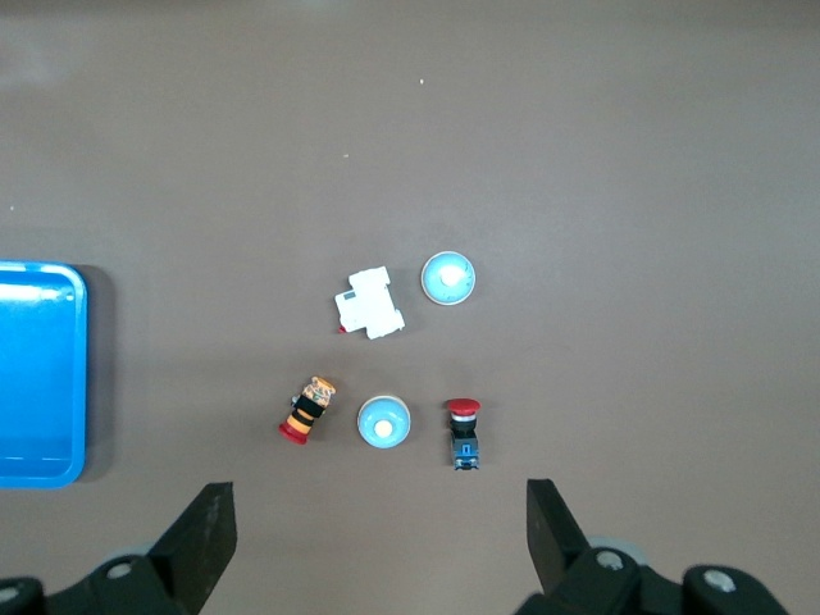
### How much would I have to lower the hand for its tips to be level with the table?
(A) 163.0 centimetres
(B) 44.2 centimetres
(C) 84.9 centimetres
(B)

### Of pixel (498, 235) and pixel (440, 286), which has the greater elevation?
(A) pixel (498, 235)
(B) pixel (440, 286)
(B)

